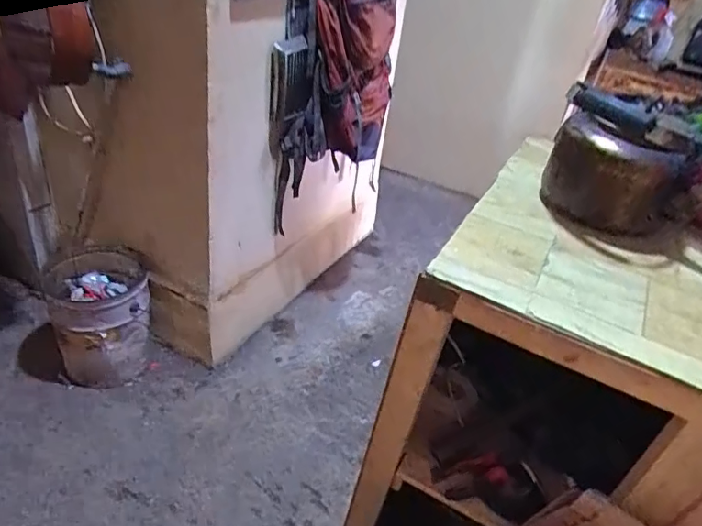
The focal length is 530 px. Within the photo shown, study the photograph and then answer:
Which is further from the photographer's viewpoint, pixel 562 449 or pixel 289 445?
pixel 289 445

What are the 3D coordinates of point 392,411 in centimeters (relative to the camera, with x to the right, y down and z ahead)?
(5.2, 19.1, 68.8)

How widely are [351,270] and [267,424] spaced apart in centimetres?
82.6

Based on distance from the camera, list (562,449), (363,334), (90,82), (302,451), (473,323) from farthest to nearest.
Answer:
(363,334) > (302,451) > (90,82) > (562,449) > (473,323)

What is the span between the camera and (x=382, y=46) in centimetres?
160.1

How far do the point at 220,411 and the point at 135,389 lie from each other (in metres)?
0.26

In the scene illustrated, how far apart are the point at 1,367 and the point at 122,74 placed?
972 millimetres

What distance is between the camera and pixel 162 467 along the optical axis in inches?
53.27

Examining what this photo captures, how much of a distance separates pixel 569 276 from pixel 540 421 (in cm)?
28.9

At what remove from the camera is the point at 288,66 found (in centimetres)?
158.0

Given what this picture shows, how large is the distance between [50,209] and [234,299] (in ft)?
2.09

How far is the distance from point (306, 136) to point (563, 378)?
1.07 meters

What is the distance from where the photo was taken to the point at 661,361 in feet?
1.72

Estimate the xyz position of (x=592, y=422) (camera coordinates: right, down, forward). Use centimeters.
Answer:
(34.3, 22.9, 77.8)

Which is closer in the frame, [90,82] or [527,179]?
[527,179]

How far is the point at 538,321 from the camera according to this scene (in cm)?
54.7

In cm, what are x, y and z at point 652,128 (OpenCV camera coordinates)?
(33.8, -15.1, 61.5)

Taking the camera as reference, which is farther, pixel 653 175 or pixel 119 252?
pixel 119 252

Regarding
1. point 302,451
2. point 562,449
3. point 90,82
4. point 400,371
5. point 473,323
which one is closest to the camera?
point 473,323

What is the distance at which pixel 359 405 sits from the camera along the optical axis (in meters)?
1.61

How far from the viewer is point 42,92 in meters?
1.29

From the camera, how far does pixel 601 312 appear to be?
1.892 feet

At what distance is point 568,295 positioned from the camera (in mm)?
591
